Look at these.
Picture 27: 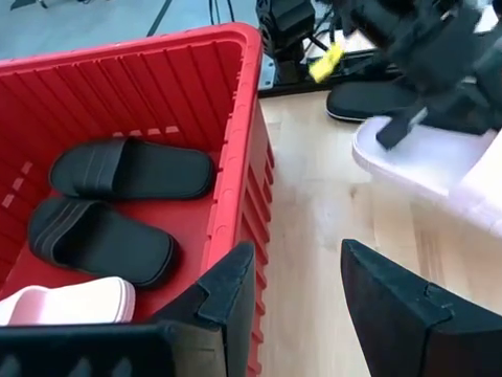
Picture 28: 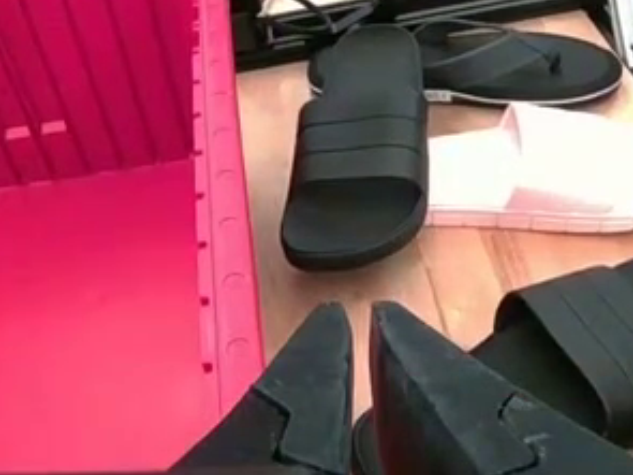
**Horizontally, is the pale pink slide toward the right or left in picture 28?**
right

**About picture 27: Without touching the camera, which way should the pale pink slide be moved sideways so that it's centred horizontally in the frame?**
right

